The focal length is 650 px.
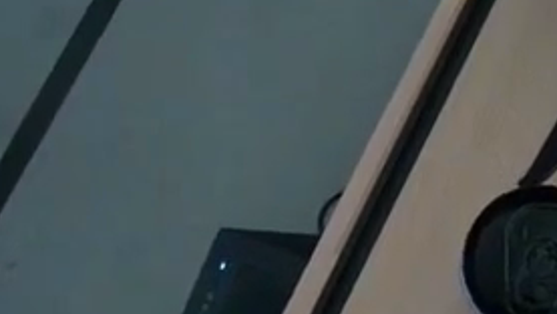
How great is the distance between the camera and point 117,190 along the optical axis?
1.504 m

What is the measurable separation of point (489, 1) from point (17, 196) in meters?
1.373

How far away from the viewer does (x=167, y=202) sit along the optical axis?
1.458 metres

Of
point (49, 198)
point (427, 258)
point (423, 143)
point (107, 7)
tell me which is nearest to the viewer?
point (427, 258)

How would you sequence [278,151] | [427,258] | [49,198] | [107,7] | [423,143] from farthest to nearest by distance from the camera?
[107,7] → [49,198] → [278,151] → [423,143] → [427,258]

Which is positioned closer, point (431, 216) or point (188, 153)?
point (431, 216)

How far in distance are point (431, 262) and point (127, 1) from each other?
4.730ft

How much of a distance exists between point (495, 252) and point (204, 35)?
1.421 m

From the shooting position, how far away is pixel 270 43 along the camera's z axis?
152.1 cm

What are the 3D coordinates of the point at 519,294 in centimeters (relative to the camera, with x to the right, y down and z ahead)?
(8.0, 4.5, 20.5)

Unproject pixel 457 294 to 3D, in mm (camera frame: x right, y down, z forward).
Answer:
(102, 78, 356)

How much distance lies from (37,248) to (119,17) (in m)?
0.573

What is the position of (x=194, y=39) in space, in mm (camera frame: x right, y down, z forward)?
(-184, -263, 1584)

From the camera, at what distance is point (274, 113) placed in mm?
1456

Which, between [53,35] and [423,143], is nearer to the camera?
[423,143]

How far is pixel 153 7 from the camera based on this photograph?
164.7cm

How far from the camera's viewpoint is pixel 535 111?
380mm

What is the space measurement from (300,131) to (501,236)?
1.213 meters

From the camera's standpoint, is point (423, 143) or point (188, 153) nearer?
point (423, 143)

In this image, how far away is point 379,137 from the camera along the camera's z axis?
0.444 meters

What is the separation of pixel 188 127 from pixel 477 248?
132.2 cm

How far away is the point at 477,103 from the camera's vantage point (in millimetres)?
391

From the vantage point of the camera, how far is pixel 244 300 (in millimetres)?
804
